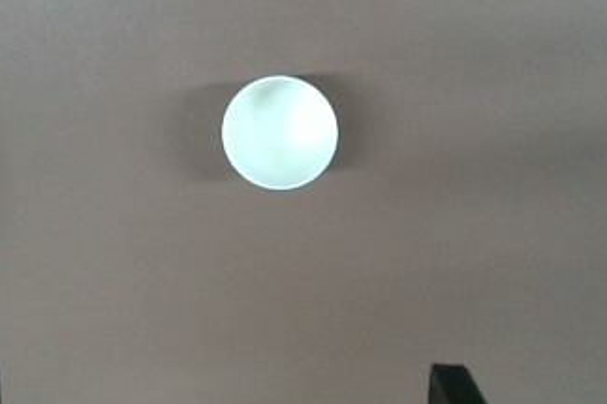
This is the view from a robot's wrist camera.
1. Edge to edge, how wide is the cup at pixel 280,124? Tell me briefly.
Looks like 7.8 cm.
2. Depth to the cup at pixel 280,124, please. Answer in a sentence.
The camera is 53.4 cm from the cup at pixel 280,124.
